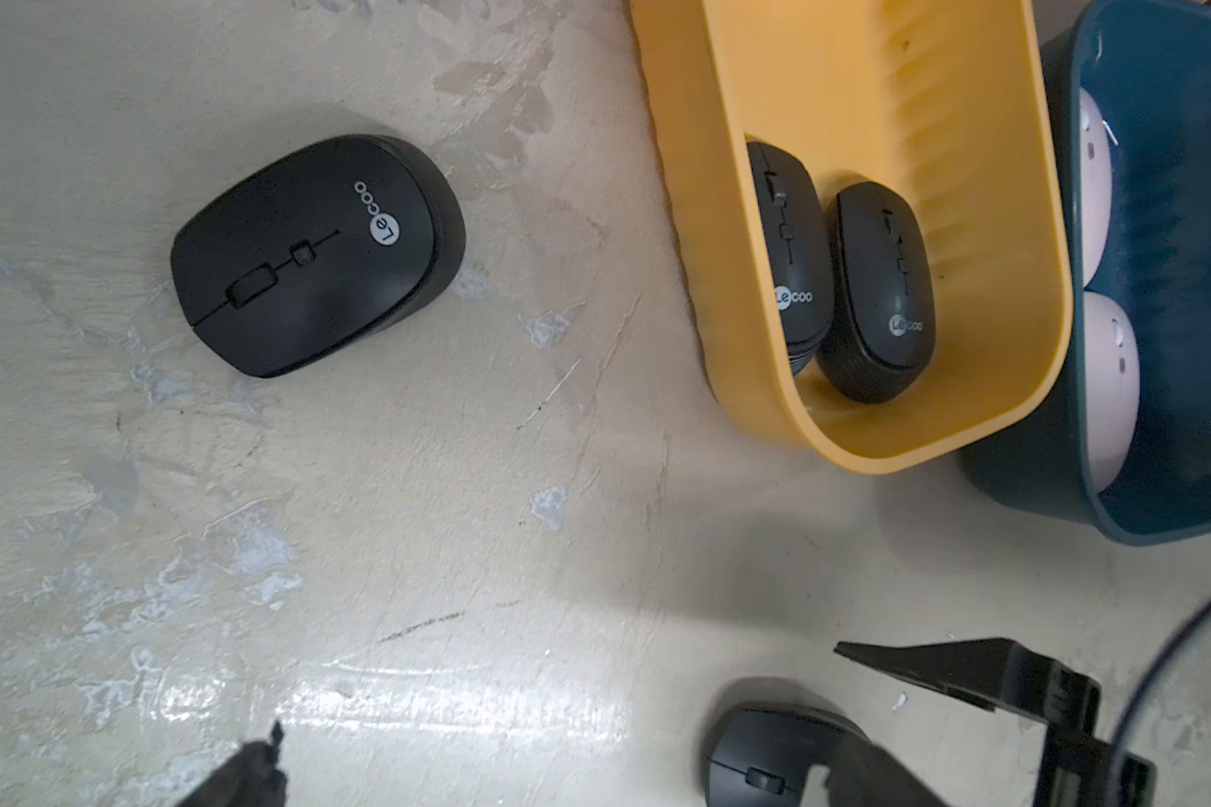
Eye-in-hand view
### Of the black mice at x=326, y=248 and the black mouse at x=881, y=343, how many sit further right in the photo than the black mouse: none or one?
none

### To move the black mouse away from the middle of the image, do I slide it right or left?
right

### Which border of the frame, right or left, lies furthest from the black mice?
right

